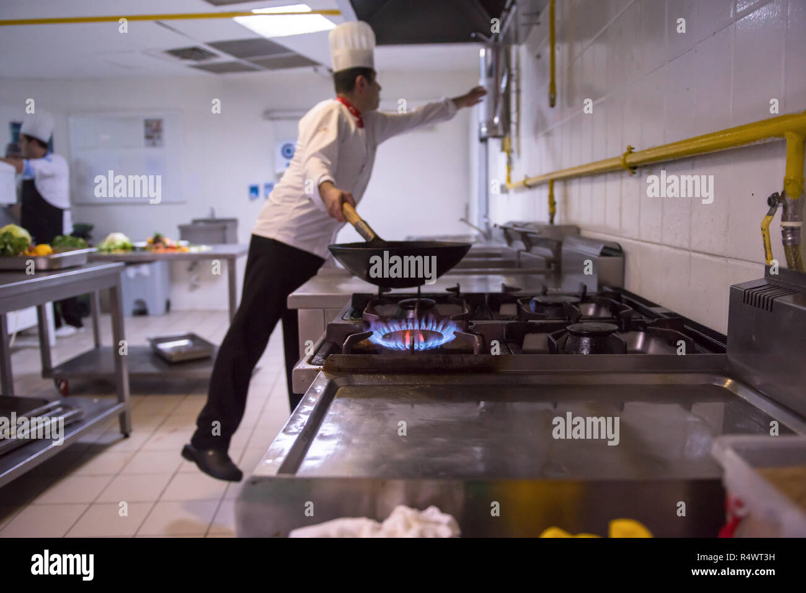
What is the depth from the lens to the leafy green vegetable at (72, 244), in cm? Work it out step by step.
Edge pixels: (51, 246), (85, 240)
True size across the view ≈ 16.8 cm
Size in the image = √((85 − 51)² + (246 − 240)²) = 35 px
Focal length ≈ 610 px
Depth = focal length × true size ÷ size in the image = 610 × 16.8 ÷ 35 = 292.8 cm
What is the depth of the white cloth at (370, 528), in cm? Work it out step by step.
Edge pixels: (290, 532), (461, 531)
True size across the view ≈ 13.1 cm
Size in the image = √((461 − 290)² + (532 − 531)²) = 171 px
Depth = focal length × true size ÷ size in the image = 610 × 13.1 ÷ 171 = 46.7 cm
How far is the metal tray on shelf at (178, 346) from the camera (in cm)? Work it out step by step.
Edge pixels: (154, 352), (214, 344)
True size across the view ≈ 34.5 cm
Size in the image = √((214 − 154)² + (352 − 344)²) = 61 px
Depth = focal length × true size ÷ size in the image = 610 × 34.5 ÷ 61 = 345.0 cm
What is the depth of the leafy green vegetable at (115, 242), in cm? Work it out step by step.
Edge pixels: (97, 246), (133, 244)
True size across the view ≈ 21.1 cm
Size in the image = √((133 − 97)² + (246 − 244)²) = 36 px
Depth = focal length × true size ÷ size in the image = 610 × 21.1 ÷ 36 = 357.5 cm
